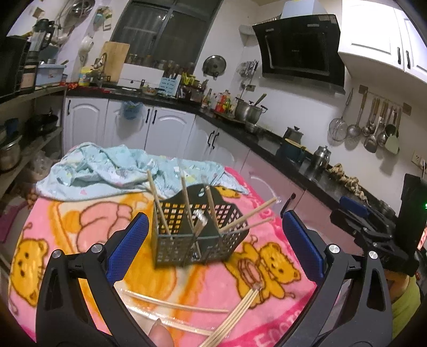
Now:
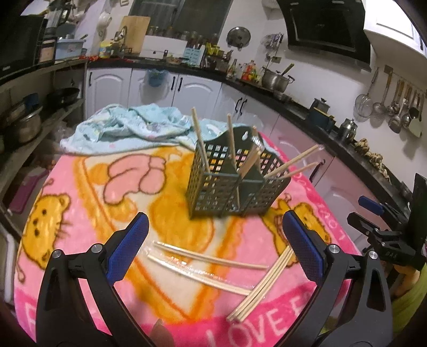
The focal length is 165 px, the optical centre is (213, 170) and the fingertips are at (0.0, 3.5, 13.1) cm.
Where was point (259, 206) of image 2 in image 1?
[220, 254]
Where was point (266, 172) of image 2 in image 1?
[227, 221]
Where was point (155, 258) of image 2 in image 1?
[124, 303]
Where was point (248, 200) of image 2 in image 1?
[207, 251]
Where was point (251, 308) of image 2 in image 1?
[214, 345]
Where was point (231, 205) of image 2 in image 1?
[193, 254]
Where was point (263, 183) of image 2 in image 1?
[220, 237]
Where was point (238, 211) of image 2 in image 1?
[200, 260]
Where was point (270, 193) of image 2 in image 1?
[230, 243]
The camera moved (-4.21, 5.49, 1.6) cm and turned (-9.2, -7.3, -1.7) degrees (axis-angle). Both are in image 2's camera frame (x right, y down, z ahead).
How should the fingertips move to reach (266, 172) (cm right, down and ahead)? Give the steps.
In image 1: (227, 221)
Lens distortion: too large to triangulate
Depth by eye ≈ 35.1 cm
Right of the camera ≈ 11.7 cm
Down from the camera ≈ 0.4 cm
Offset = (right, down, depth) − fingertips = (11.7, 0.4, 35.1) − (0.0, 3.5, 13.1) = (11.7, -3.1, 22.0) cm
Would closing now pinch that exact spot? no
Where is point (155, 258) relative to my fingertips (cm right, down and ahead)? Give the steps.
In image 1: (124, 303)
Lens distortion: too large to triangulate
Depth by eye ≈ 20.9 cm
Right of the camera ≈ -8.6 cm
Down from the camera ≈ 13.1 cm
Offset = (right, down, depth) − fingertips = (-8.6, 13.1, 20.9) − (0.0, 3.5, 13.1) = (-8.6, 9.6, 7.8) cm
Would closing now pinch that exact spot? no
